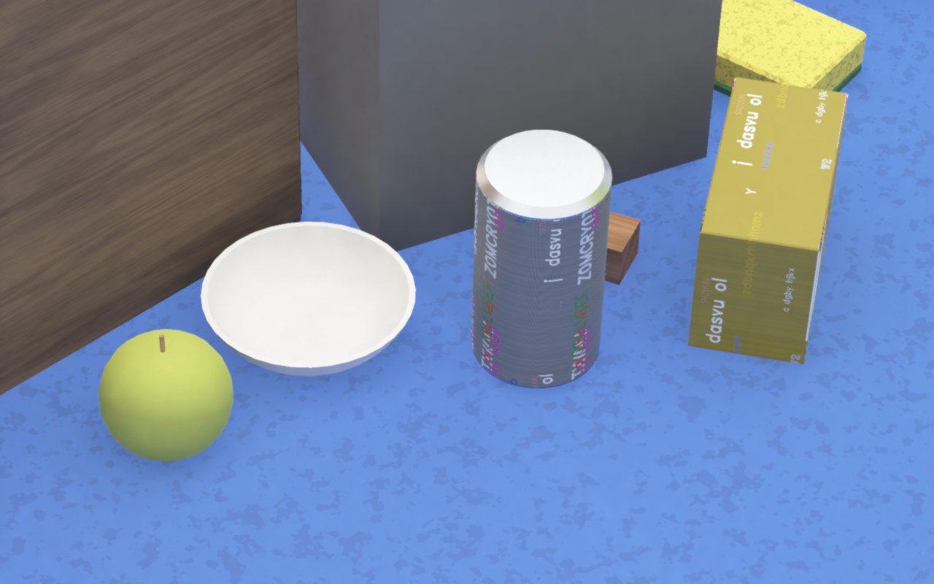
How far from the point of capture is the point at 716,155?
154.9cm

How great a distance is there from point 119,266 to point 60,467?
11.3cm

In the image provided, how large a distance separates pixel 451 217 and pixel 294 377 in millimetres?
137

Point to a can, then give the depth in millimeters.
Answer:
[539,258], 1345 millimeters

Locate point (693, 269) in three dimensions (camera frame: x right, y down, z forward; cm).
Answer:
(12.1, -1.2, 147.9)

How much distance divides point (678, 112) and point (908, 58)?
179mm

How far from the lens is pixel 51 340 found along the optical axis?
1405 mm

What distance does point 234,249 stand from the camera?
1440mm

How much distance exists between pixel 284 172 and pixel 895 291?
329mm

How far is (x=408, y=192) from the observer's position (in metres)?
1.460

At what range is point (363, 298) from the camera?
56.97 inches

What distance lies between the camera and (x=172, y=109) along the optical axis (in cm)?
137.8

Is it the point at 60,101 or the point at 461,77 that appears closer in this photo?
the point at 60,101

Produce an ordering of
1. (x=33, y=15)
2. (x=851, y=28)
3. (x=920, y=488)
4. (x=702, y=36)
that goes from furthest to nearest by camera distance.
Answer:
(x=851, y=28) > (x=702, y=36) > (x=920, y=488) > (x=33, y=15)

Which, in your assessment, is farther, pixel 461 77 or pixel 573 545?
pixel 461 77

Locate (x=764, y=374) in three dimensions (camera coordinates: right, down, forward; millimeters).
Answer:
(152, 42, 1422)

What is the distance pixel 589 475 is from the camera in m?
1.367

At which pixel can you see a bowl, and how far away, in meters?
(308, 297), 1.451 meters

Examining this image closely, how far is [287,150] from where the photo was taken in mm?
1461
